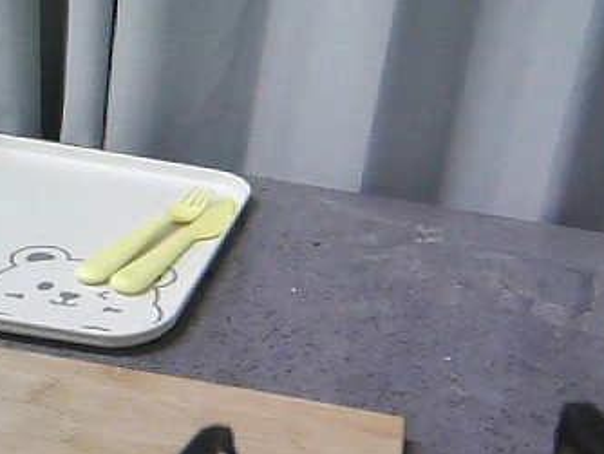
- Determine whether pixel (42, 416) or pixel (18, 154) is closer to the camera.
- Pixel (42, 416).
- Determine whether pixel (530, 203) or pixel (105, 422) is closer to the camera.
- Pixel (105, 422).
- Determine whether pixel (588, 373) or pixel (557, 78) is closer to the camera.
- Pixel (588, 373).
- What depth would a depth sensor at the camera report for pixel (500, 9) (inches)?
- About 28.1 inches.
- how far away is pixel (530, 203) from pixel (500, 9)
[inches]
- About 6.6 inches.
